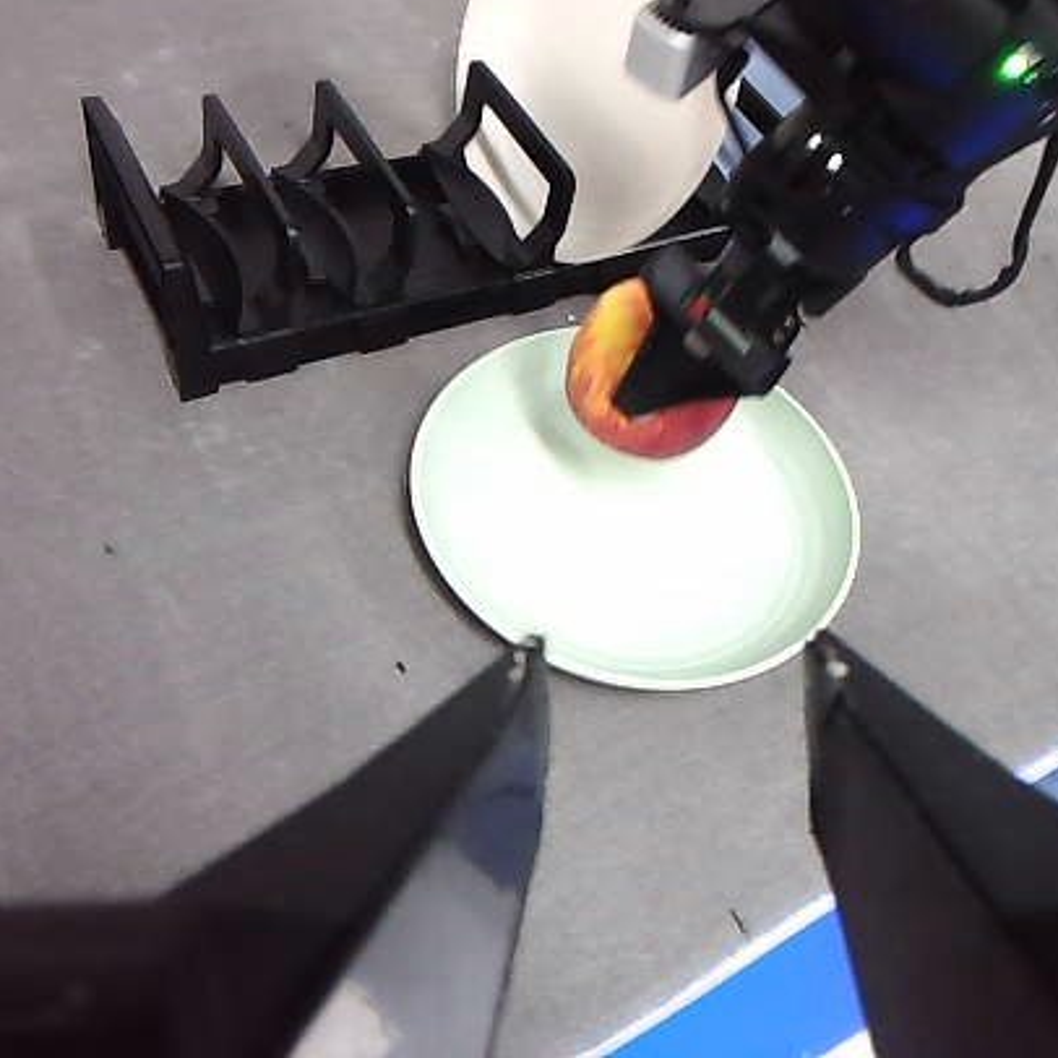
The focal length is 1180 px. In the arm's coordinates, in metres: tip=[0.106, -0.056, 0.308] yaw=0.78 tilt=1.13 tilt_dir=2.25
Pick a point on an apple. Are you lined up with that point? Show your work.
Apple: pixel (608, 358)
Where the gripper would land if lowered vertically: below the image
Offset right in the image: about 0.018 m
Offset up in the image: about 0.279 m
Image right, in the arm's axes = (cos(yaw), sin(yaw)) = (cos(0.78), sin(0.78)) = (0.711, 0.703)
Image up, in the arm's axes = (-sin(yaw), cos(yaw)) = (-0.703, 0.711)
Move = offset right * image right + offset up * image up = 0.018 * (0.711, 0.703) + 0.279 * (-0.703, 0.711) = (-0.183, 0.211) m
Goal = tip + move = (0.106, -0.056) + (-0.183, 0.211) = (-0.077, 0.155) m
Length of the move = sqrt((-0.183)^2 + 0.211^2) = 0.279 m
Lined up (within 0.02 m)? 0.279 >= 0.02, so no
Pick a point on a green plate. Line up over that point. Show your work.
Green plate: pixel (506, 525)
Where the gripper would land if lowered vertically: below the image
Offset right in the image: about -0.011 m
Offset up in the image: about 0.256 m
Image right, in the arm's axes = (cos(yaw), sin(yaw)) = (cos(0.78), sin(0.78)) = (0.711, 0.703)
Image up, in the arm's axes = (-sin(yaw), cos(yaw)) = (-0.703, 0.711)
Move = offset right * image right + offset up * image up = -0.011 * (0.711, 0.703) + 0.256 * (-0.703, 0.711) = (-0.188, 0.174) m
Goal = tip + move = (0.106, -0.056) + (-0.188, 0.174) = (-0.082, 0.118) m
Length of the move = sqrt((-0.188)^2 + 0.174^2) = 0.256 m
Lined up before the move (within 0.02 m)? 0.256 >= 0.02, so no
